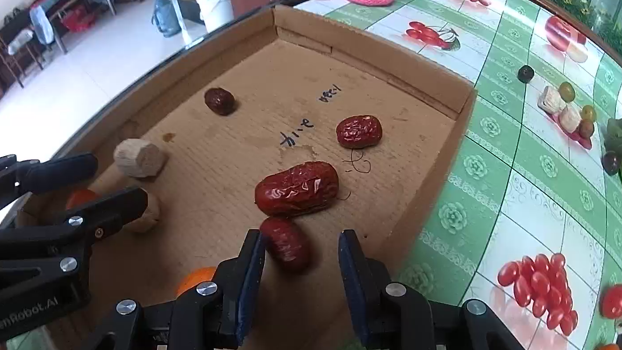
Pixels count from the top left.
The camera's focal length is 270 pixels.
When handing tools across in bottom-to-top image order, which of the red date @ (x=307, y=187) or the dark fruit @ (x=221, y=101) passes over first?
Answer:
the red date
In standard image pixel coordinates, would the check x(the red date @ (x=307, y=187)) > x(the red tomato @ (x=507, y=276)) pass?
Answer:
no
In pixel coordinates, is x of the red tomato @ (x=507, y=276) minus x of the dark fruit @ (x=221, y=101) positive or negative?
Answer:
positive
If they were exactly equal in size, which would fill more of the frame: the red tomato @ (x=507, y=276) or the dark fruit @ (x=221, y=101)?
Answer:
the red tomato
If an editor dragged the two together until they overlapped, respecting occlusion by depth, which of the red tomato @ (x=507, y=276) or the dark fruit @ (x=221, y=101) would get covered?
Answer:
the dark fruit
